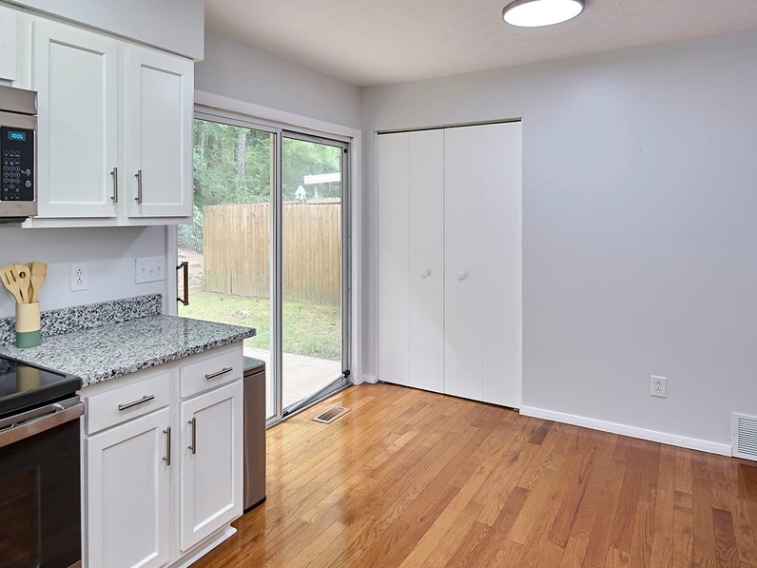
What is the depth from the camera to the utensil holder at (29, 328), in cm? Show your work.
Edge pixels: (27, 303), (27, 348)
Real size parallel to the image plane: about 17.6 cm
Apparent size = 348 - 303 = 45 px
Focal length: about 490 px
Depth = focal length * real size / apparent size = 490 * 17.6 / 45 = 191.6 cm
